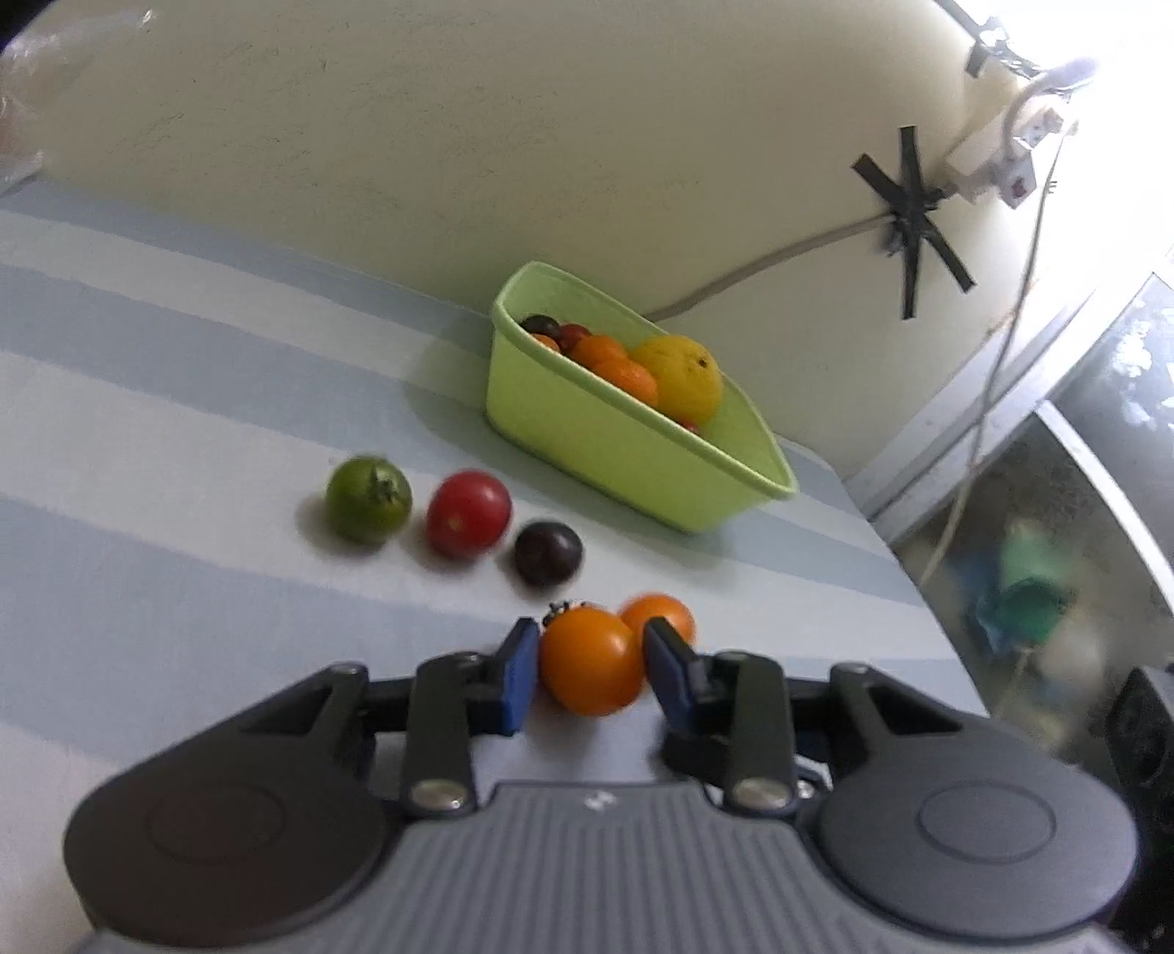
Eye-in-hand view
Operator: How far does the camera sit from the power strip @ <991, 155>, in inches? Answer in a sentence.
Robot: From where the picture was taken, the power strip @ <991, 155> is about 11.1 in away.
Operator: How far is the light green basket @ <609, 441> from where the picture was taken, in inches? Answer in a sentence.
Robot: The light green basket @ <609, 441> has a depth from the camera of 9.4 in.
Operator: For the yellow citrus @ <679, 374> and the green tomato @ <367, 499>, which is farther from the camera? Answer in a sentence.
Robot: Between the yellow citrus @ <679, 374> and the green tomato @ <367, 499>, the one lying at greater depth is the yellow citrus.
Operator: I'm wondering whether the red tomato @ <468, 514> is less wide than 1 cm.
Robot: nope
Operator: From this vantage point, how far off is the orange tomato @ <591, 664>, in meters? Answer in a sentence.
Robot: Along the camera's viewing axis, the orange tomato @ <591, 664> is 0.144 m out.
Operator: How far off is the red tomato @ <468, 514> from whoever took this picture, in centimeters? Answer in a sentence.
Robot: Relative to the camera, the red tomato @ <468, 514> sits at a depth of 17.0 cm.
